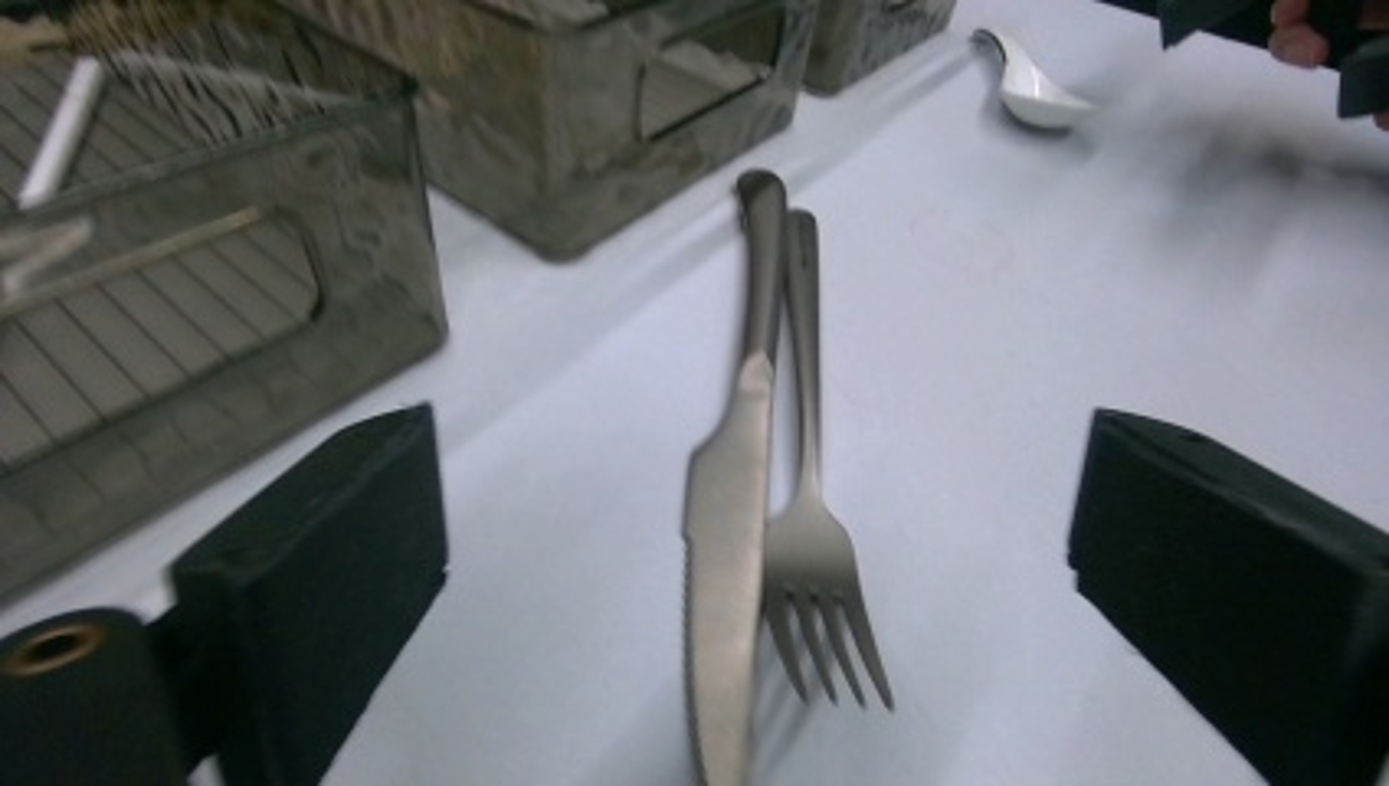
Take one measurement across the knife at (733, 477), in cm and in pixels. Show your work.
Actual size ≈ 2.1 cm
Endpoints: (691, 474), (769, 480)
Apparent size = sqrt((769 - 691)^2 + (480 - 474)^2) = 78 px
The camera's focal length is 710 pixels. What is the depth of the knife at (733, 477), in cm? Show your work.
Distance = focal length * actual size / apparent size = 710 * 2.1 / 78 = 19.1 cm
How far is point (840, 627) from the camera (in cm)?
16.5
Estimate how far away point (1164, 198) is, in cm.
31.7
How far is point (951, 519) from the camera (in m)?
0.190
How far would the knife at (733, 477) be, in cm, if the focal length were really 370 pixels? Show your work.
Distance = focal length * actual size / apparent size = 370 * 2.1 / 78 = 10.0 cm
